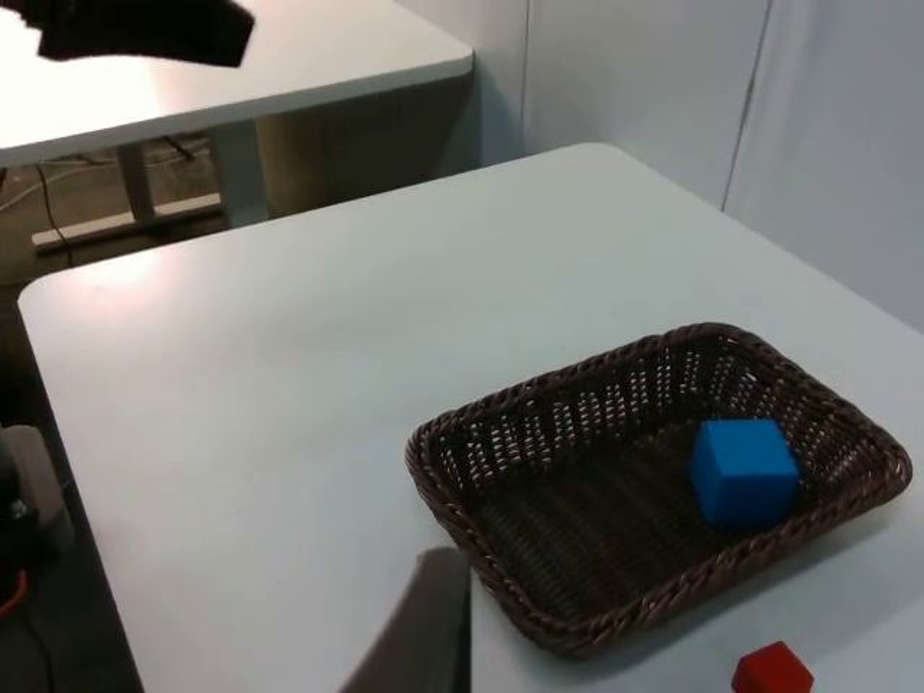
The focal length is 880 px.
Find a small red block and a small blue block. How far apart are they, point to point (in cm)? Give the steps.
Small red block: pixel (771, 670), depth ~ 49.5 cm
Small blue block: pixel (742, 468), depth ~ 56.4 cm
Gap across the image ~ 10.5 cm
Depth gap = 56.4 - 49.5 = 6.9 cm
Distance = sqrt(gap across the image**2 + depth gap**2) = sqrt(10.5**2 + 6.9**2) = 12.6 cm
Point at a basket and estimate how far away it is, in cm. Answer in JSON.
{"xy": [553, 477], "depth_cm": 63.3}
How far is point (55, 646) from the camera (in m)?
1.45
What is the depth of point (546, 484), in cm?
62.6
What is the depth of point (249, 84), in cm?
117.8
